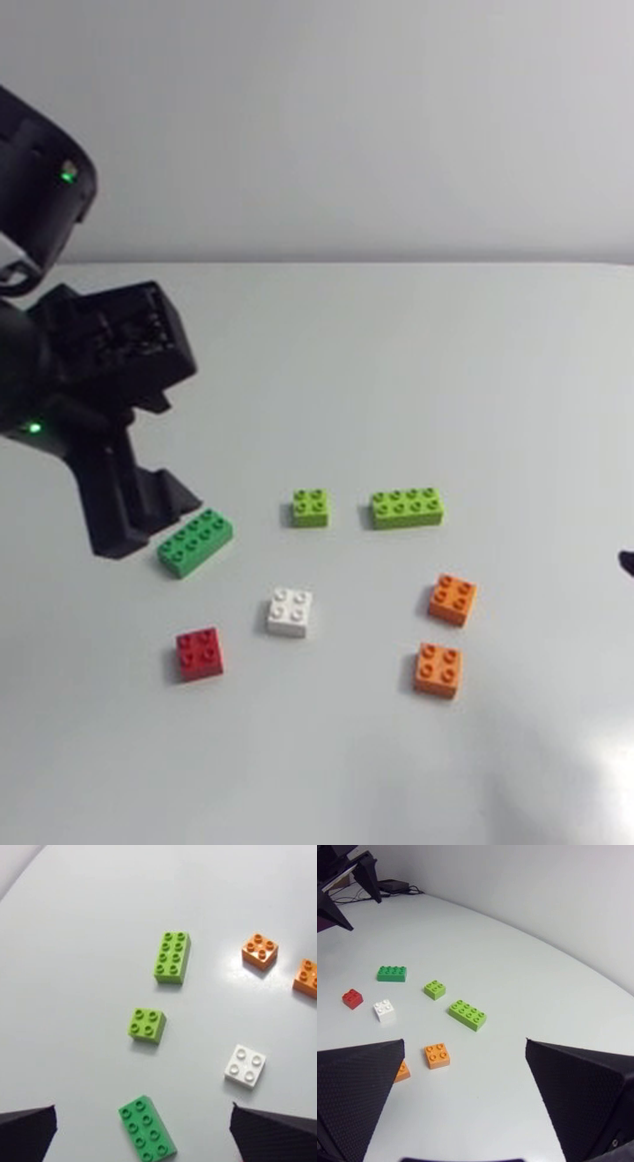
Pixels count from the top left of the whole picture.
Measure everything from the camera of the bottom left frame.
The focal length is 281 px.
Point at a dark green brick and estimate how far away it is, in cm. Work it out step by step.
Pixel: (148, 1130)
Edges: (132, 1101), (161, 1160)
Apparent span = √((161 − 132)² + (1160 − 1101)²) = 66 px
Real span ≈ 6.3 cm
Distance from the camera = focal length × real span ÷ apparent span = 281 × 6.3 ÷ 66 = 26.8 cm
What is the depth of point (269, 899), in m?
0.316
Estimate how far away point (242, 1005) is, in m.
0.285
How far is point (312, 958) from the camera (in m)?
0.272
